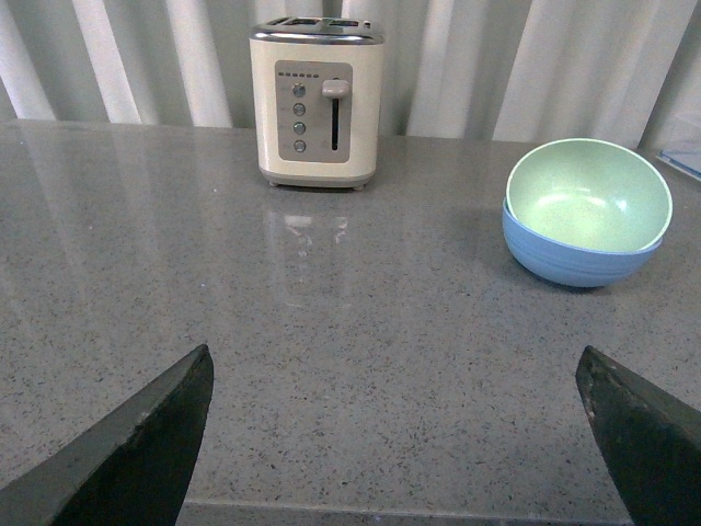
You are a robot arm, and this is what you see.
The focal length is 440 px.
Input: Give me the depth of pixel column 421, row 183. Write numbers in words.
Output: Fifty-nine centimetres.
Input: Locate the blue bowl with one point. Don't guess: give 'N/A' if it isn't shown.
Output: column 574, row 253
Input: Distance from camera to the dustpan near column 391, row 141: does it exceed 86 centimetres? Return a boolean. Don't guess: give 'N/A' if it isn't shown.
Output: N/A
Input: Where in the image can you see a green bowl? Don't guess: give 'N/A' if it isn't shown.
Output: column 587, row 194
